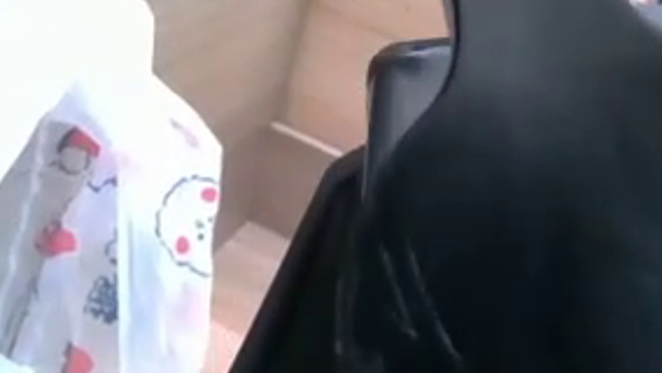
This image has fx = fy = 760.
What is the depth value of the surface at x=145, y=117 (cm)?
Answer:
48.1 cm.
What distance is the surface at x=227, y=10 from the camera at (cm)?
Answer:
Its depth is about 68.4 cm.
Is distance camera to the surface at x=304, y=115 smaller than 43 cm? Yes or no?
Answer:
No
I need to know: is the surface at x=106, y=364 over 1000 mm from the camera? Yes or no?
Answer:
No
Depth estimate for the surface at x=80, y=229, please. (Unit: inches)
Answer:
Maybe 22.5 in.
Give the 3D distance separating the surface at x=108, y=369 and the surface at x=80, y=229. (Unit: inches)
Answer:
Around 4.0 in, point to point.
